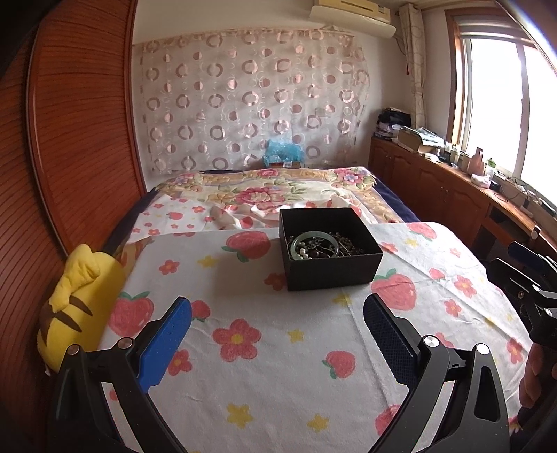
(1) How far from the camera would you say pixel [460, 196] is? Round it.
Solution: Roughly 103 centimetres
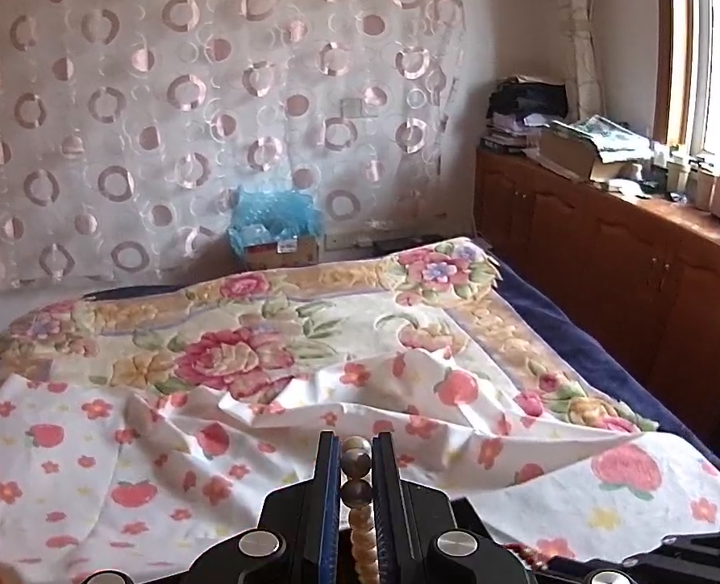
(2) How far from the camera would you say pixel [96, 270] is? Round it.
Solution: Roughly 189 centimetres
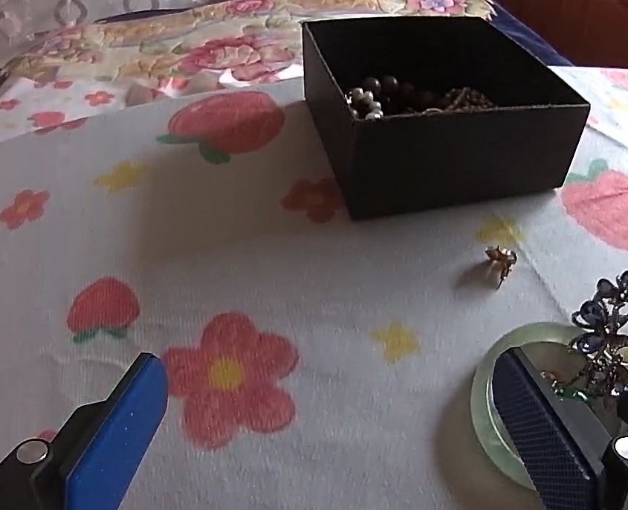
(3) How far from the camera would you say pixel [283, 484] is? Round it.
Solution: Roughly 14 centimetres
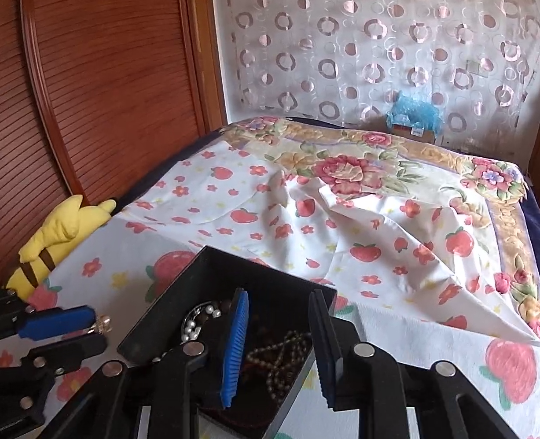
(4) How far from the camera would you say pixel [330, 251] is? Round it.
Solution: Roughly 66 centimetres
